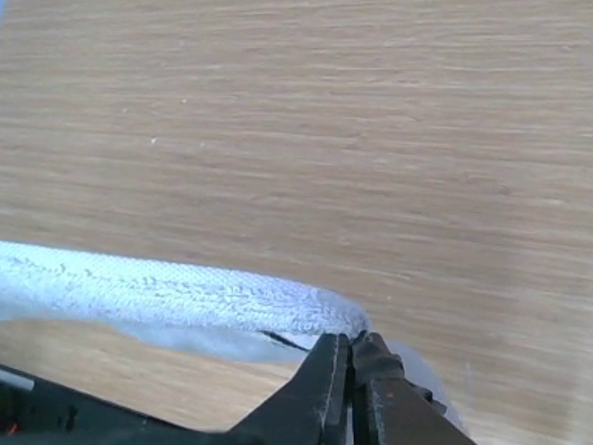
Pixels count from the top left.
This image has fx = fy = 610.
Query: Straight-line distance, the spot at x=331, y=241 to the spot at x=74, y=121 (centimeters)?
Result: 37.5 cm
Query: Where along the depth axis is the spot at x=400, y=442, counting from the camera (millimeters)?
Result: 75 mm
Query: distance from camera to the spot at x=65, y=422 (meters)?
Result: 0.601 m
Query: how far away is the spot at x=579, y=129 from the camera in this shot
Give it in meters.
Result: 0.443 m
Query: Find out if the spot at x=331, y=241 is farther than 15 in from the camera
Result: yes
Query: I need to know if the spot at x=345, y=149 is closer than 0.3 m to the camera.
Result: no
